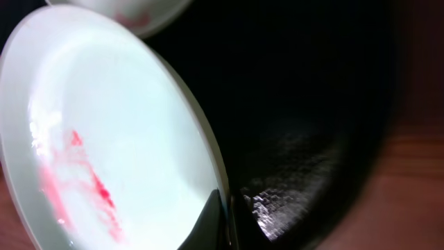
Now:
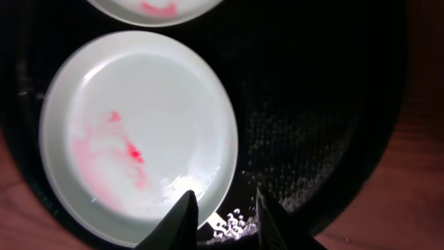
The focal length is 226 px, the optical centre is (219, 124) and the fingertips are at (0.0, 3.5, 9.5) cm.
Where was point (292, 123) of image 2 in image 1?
[279, 129]
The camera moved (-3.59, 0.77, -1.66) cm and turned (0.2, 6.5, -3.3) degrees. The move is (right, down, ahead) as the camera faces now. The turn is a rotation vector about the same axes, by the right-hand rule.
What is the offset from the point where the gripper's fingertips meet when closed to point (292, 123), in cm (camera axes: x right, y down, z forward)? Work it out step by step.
Match in image 1: (279, 129)
Lens distortion: small
Corrected for the turn = (279, 129) rotated by (-0.2, -6.5, 3.3) degrees = (252, 132)
Parallax in x = 252 - 292 = -40 px
Pixels from centre = 252 - 219 = 33 px
Depth = (focal length · move right - pixels from centre · move ahead) / parallax = (226 · (-3.59) - 33 · (-1.66)) / (-40) = (-811.34 - (-54.78)) / (-40) = -756.56 / (-40) = 18.9 cm
Right of the camera = (x - centre x) · depth / focal length = (292 - 219) · 18.9 / 226 = 6.1 cm
Down from the camera = (y - centre y) · depth / focal length = (123 - 124) · 18.9 / 226 = -0.1 cm
Offset = (right, down, depth) - fingertips = (6.1, -0.1, 18.9) - (0.0, 3.5, 9.5) = (6.1, -3.6, 9.4) cm
If I closed now, would that point be between the fingertips? no
